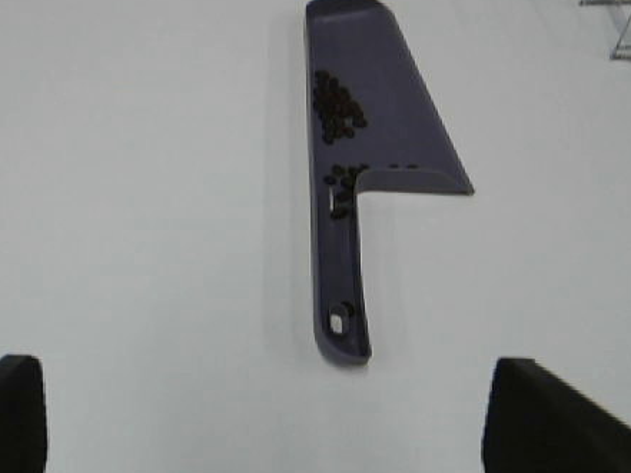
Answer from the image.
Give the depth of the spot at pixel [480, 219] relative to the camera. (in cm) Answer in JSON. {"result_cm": 42.4}
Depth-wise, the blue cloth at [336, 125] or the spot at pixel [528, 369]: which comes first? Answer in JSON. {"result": null}
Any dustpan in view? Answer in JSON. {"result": true}
